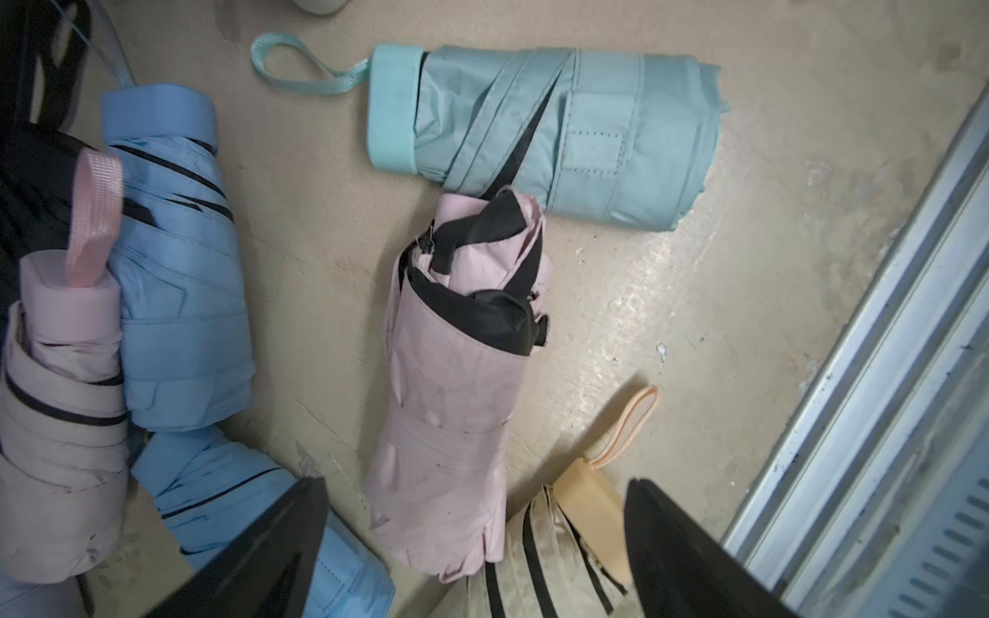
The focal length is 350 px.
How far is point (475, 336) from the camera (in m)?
0.135
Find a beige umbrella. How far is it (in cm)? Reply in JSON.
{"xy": [552, 547], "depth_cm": 17.9}
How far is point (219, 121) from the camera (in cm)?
19.0
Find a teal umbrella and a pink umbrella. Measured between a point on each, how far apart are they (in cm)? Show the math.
Teal umbrella: at (562, 135), depth ≈ 14.9 cm
Pink umbrella: at (454, 384), depth ≈ 14.0 cm
Offset across the image ≈ 10.9 cm
Depth offset = 14.9 - 14.0 = 0.9 cm
Straight-line distance = sqrt(offset across the image^2 + depth offset^2) = sqrt(10.9^2 + 0.9^2) = 10.9 cm
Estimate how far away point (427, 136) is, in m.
0.161
